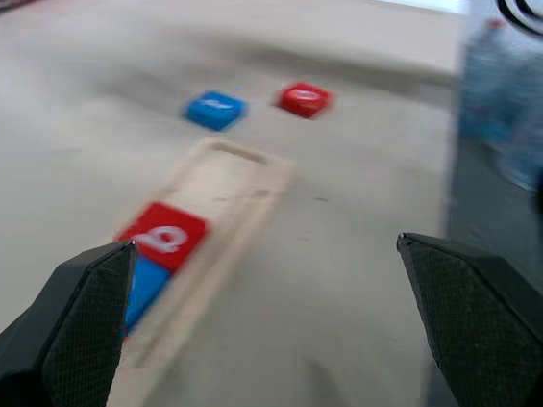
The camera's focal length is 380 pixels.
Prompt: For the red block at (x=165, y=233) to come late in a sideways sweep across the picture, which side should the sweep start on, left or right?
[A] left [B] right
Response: [B] right

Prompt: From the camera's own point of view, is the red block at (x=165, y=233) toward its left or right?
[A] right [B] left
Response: [B] left

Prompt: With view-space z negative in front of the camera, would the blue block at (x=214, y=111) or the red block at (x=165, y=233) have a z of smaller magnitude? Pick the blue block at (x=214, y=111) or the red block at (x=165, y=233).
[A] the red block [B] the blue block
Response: [A] the red block

